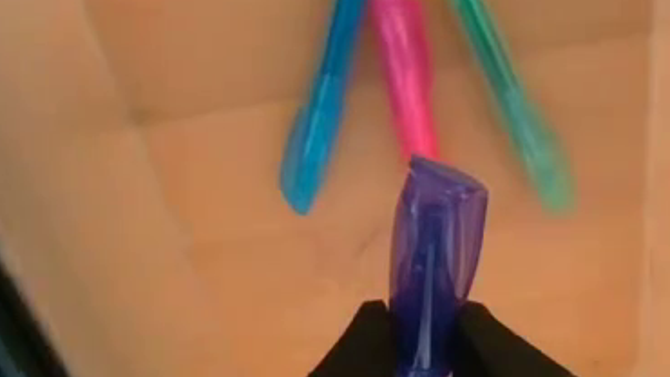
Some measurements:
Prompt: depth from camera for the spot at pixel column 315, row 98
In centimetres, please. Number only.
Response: 19

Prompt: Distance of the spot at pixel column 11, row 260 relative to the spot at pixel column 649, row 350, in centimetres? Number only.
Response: 26

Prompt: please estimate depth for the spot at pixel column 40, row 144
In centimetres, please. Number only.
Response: 21

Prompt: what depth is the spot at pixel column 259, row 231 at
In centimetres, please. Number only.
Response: 22

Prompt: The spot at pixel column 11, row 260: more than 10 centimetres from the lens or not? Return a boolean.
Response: True

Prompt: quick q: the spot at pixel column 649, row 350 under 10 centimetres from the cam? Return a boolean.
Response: False

